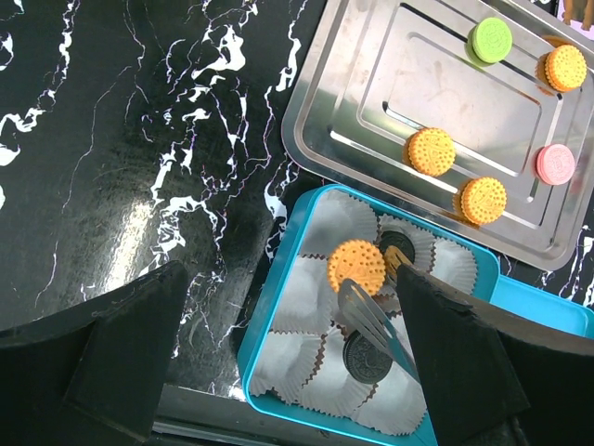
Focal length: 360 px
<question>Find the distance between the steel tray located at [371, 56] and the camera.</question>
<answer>14 in</answer>
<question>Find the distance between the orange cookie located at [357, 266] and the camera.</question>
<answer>11 in</answer>
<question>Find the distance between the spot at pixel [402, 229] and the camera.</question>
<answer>13 in</answer>
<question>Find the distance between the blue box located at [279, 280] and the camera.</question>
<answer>11 in</answer>
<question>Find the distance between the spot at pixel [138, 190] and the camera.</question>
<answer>12 in</answer>
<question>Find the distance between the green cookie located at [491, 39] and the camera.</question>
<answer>15 in</answer>
